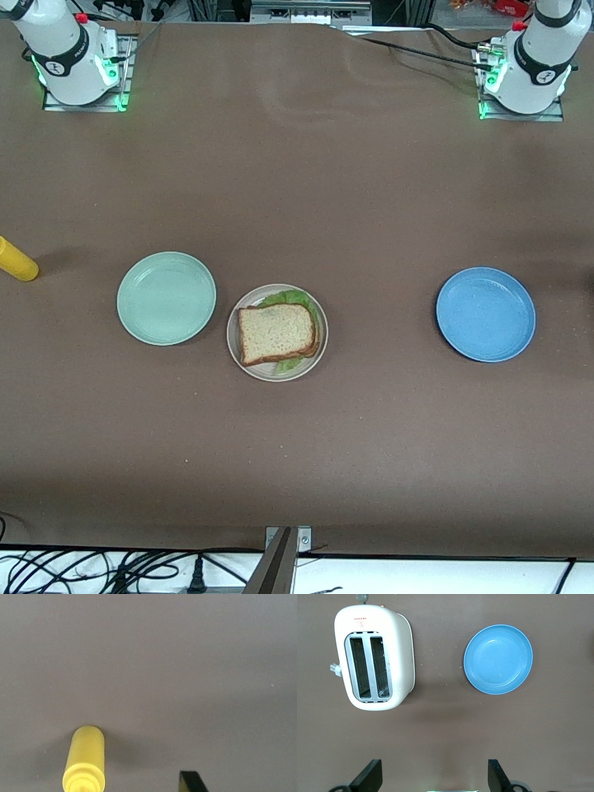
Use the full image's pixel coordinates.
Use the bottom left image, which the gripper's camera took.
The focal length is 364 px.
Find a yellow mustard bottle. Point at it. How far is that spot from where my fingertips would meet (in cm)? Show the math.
Where the fingertips would meet: pixel (75, 778), depth: about 16.4 cm
Yellow mustard bottle: pixel (83, 767), depth: about 40.5 cm
Ahead = object depth - fingertip depth = 40.5 - 16.4 = 24.1 cm
Right of the fingertips: about -0.7 cm
Down from the fingertips: about 7.5 cm
Total distance = sqrt(ahead^2 + right^2 + down^2) = sqrt(24.1^2 + (-0.7)^2 + 7.5^2) = 25.2 cm
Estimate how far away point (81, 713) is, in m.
0.53
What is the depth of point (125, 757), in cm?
54.1
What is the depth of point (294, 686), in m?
0.53
